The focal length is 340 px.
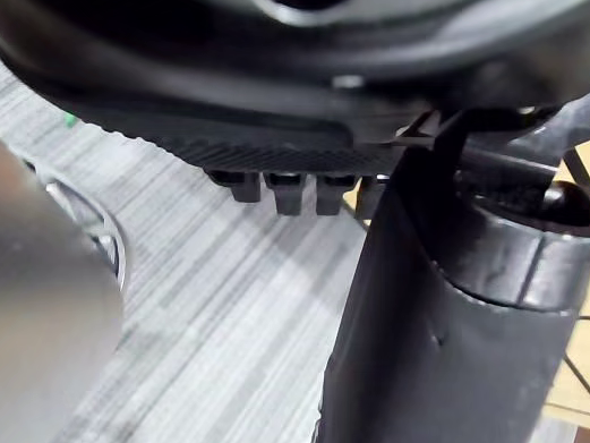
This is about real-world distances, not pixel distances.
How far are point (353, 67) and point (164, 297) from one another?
65.9cm

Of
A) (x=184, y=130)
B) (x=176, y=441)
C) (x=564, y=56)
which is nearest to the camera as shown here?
(x=564, y=56)

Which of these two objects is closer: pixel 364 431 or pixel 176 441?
pixel 364 431

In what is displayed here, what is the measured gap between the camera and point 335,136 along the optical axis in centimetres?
5.9

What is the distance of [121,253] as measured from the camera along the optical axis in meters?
0.623

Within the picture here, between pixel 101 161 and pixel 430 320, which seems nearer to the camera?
pixel 430 320

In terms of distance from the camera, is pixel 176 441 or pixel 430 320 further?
pixel 176 441

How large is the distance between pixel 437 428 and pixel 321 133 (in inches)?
2.22

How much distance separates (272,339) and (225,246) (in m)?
0.214

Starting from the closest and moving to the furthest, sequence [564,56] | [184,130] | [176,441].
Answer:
1. [564,56]
2. [184,130]
3. [176,441]

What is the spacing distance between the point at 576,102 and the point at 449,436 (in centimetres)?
6.0

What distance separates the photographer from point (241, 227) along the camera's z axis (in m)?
0.705

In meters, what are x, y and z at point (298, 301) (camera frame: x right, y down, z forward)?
(0.008, 0.175, 0.727)

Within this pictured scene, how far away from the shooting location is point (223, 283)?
67.9 cm

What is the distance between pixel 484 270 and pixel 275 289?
0.683m

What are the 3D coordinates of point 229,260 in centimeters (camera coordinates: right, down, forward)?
(-12.9, 7.8, 68.9)

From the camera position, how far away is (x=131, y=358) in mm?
604

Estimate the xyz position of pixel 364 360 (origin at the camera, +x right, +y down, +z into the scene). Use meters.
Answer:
(0.014, 0.028, 0.065)

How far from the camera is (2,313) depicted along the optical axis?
0.182m

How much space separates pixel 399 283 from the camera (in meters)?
0.057

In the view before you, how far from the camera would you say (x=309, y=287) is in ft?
2.427

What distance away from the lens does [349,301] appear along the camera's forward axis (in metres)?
0.074

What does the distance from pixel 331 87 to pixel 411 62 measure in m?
0.011
